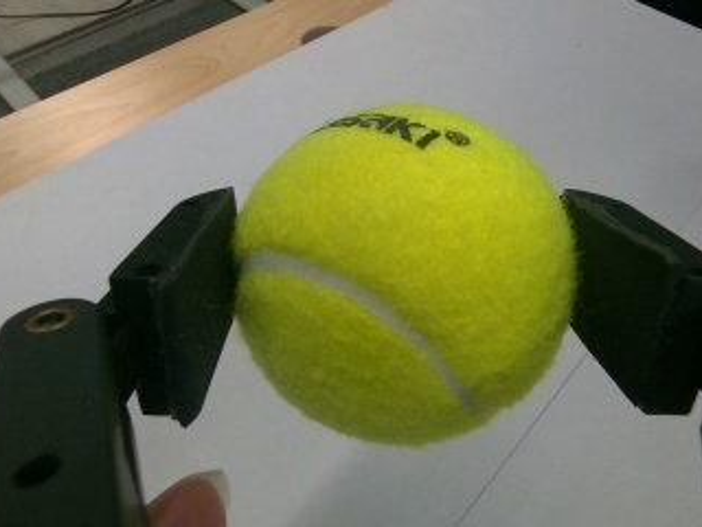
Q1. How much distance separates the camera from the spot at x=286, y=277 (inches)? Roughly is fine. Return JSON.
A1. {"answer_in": 3}

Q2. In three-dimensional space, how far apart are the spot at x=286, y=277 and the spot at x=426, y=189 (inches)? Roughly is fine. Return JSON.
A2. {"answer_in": 1}

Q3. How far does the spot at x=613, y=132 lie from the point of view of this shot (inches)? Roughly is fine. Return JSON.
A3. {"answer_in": 13}

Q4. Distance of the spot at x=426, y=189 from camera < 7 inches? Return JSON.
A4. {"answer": true}

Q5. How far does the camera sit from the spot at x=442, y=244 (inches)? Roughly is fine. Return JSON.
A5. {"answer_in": 3}

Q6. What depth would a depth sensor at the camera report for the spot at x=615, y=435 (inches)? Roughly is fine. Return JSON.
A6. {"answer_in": 9}

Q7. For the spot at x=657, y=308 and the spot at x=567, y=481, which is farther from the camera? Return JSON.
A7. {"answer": "spot at x=567, y=481"}

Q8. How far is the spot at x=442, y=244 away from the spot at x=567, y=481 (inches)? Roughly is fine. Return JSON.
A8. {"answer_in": 7}

